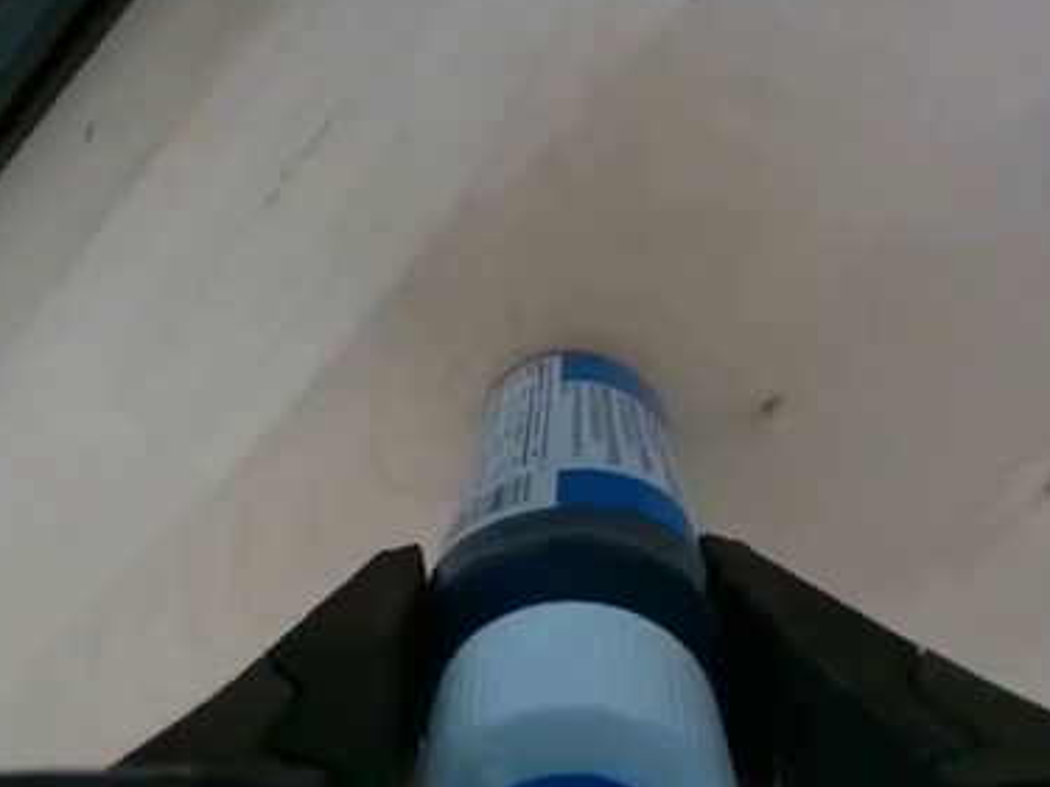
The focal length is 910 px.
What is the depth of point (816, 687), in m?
0.07
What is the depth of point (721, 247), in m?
0.15
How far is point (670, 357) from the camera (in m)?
0.16
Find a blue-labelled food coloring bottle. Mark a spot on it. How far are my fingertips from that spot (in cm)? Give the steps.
Where the fingertips would meet: at (550, 568), depth ≈ 11.0 cm
Blue-labelled food coloring bottle: at (564, 609), depth ≈ 8.0 cm
Forward = object depth − fingertip depth = 8.0 − 11.0 = -3.0 cm
Right of the fingertips ≈ -0.2 cm
Down from the fingertips ≈ -0.2 cm
Total distance = √(forward² + right² + down²) = √((-3.0)² + (-0.2)² + (-0.2)²) = 3.0 cm
